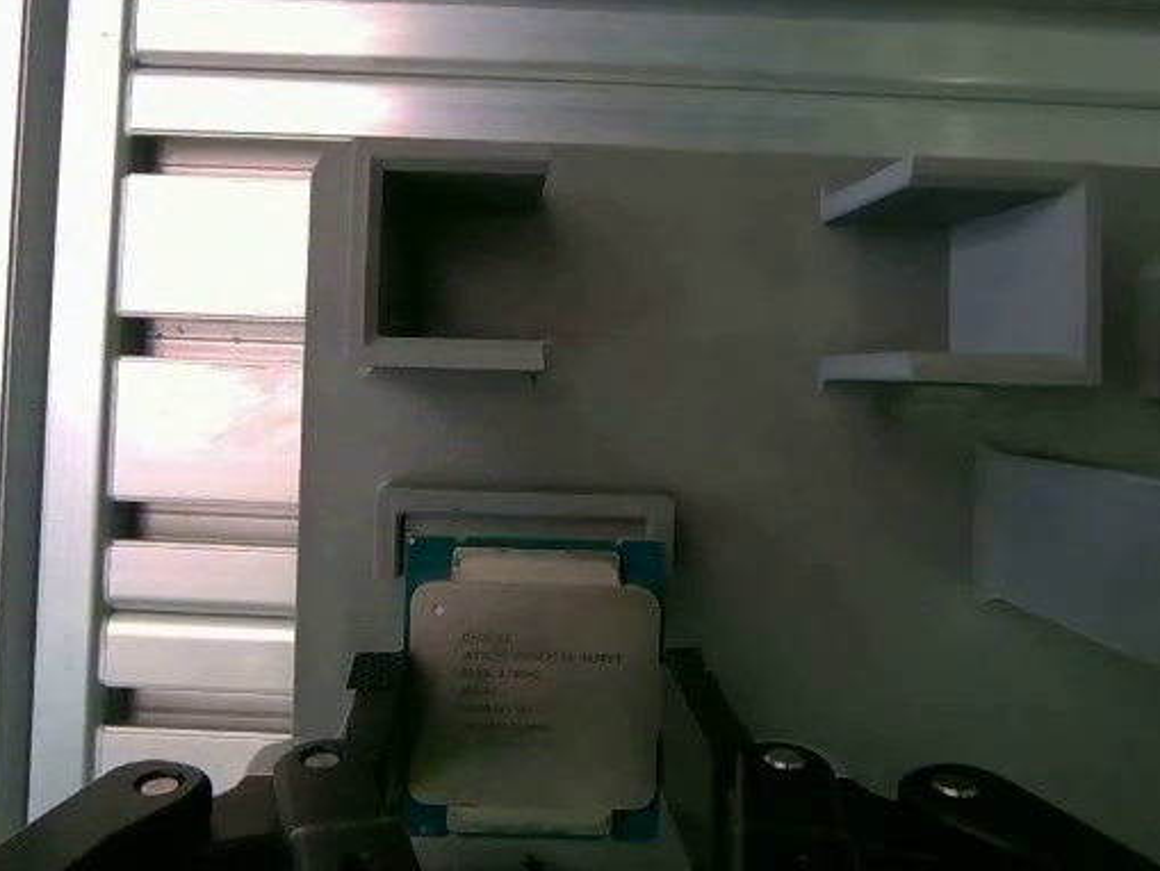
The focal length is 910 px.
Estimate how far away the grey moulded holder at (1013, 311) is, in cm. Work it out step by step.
True size ~ 3.8 cm
Opposite edges: (960, 158), (960, 384)
Size in the image = 384 - 158 = 226 px
Depth = focal length * true size / size in the image = 910 * 3.8 / 226 = 15.3 cm
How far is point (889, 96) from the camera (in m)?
0.198
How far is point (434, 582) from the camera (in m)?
0.155
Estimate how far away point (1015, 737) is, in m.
0.187
